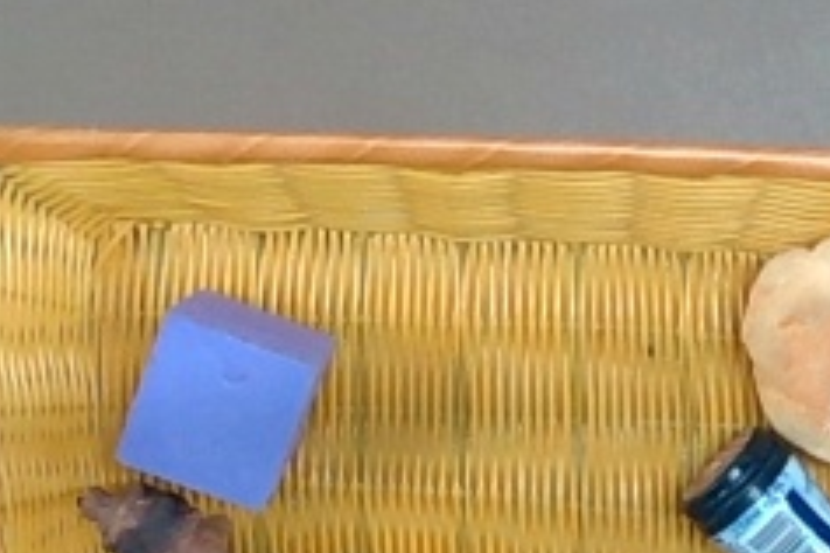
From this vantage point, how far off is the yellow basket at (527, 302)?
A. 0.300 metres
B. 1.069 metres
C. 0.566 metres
C. 0.566 metres

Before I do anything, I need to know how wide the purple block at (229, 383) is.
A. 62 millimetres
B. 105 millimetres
A. 62 millimetres

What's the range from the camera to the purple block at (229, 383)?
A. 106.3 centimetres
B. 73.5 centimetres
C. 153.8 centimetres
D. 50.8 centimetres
D. 50.8 centimetres

